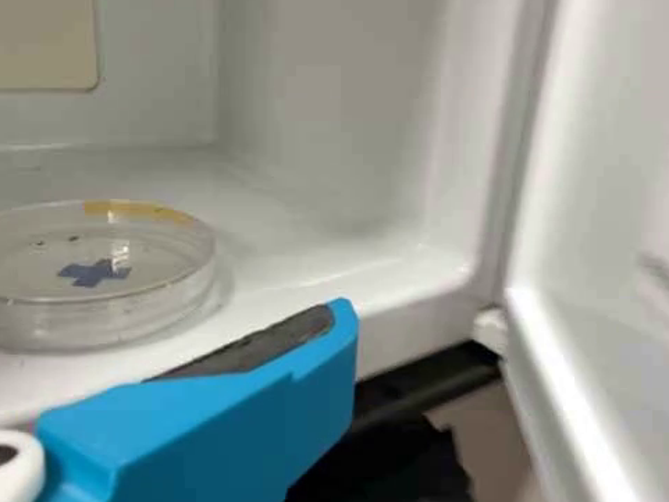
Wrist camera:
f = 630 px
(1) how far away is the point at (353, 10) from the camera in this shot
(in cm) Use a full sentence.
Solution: Seen from the camera, the point at (353, 10) lies at a depth of 32.3 centimetres.
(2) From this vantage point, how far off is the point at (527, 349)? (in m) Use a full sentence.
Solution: In this image, the depth of the point at (527, 349) is roughly 0.229 metres.
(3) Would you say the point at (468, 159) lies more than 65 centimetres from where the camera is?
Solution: No
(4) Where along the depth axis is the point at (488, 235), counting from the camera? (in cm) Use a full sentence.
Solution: The camera is separated from the point at (488, 235) by 28.2 centimetres.
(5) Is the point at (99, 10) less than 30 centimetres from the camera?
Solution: No
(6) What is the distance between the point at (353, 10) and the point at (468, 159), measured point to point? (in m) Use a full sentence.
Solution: In the real scene, the point at (353, 10) and the point at (468, 159) are separated by 0.107 metres, point to point.
